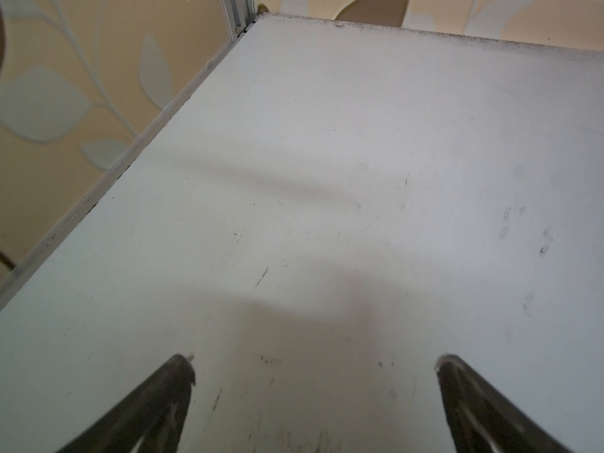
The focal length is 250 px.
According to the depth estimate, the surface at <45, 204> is 24 centimetres from the camera.
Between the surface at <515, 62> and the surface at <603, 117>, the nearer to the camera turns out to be the surface at <603, 117>.
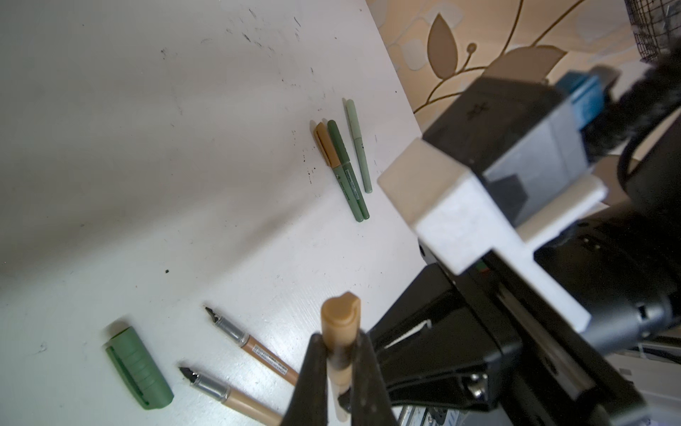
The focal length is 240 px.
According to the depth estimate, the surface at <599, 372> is 8 centimetres from the camera.
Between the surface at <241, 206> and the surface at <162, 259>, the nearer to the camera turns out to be the surface at <162, 259>.
